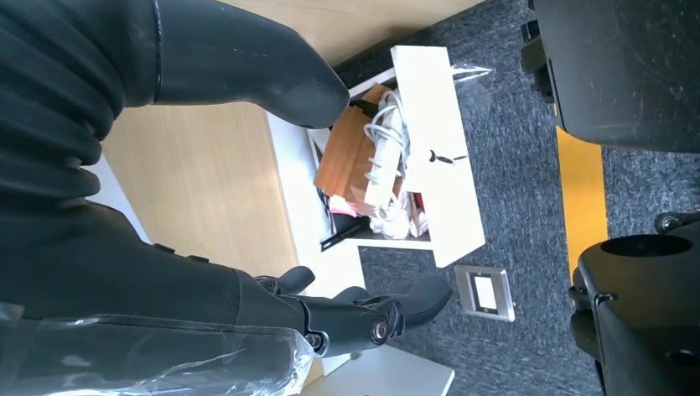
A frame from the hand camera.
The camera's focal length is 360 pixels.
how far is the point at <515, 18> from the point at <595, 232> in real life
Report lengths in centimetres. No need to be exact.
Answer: 36 cm.
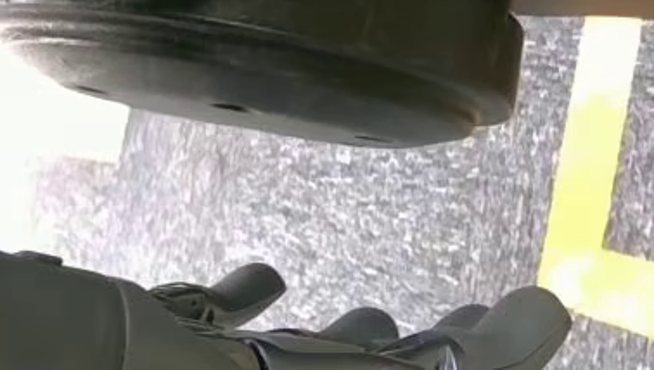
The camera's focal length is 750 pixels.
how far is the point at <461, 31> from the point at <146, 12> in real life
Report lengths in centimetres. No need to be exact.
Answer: 7 cm.
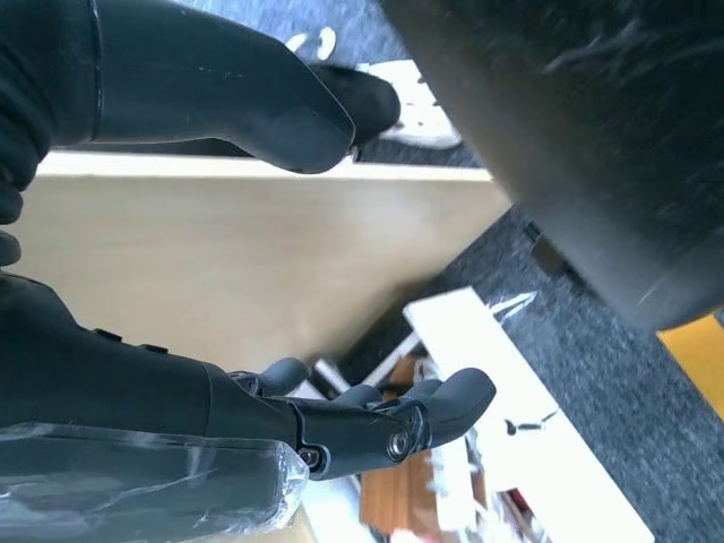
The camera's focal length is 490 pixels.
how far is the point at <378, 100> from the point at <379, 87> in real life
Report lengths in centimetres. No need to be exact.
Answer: 2 cm.
